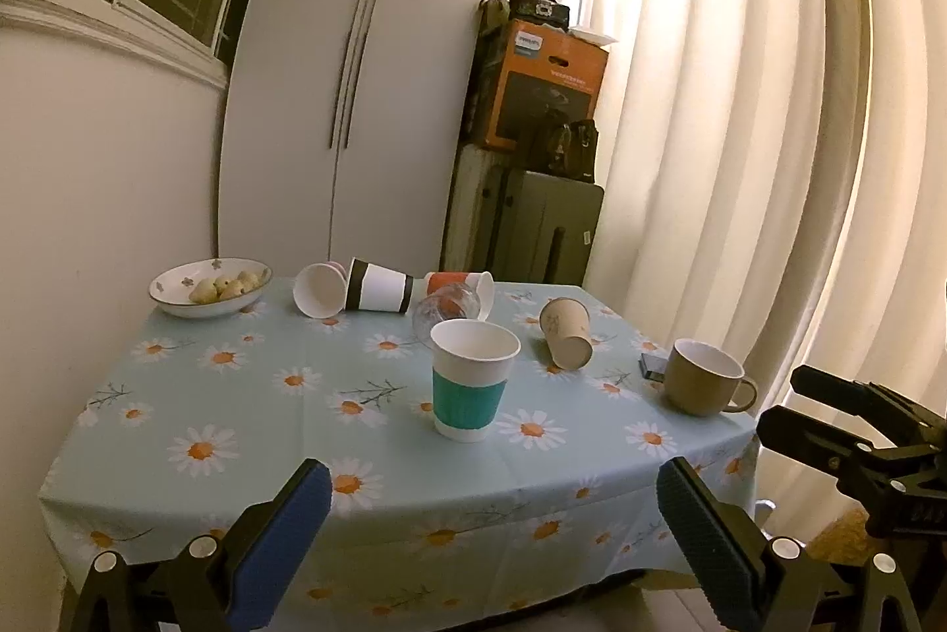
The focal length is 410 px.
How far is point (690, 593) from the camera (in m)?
0.646
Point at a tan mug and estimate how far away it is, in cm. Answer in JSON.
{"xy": [701, 377], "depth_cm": 42.4}
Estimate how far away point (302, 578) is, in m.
0.270
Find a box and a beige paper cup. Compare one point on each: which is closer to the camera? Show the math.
Box: at (536, 67), depth ≈ 124.8 cm
Beige paper cup: at (566, 317), depth ≈ 51.7 cm
Depths: 51.7 < 124.8
Closer: beige paper cup
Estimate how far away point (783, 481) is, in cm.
81.5
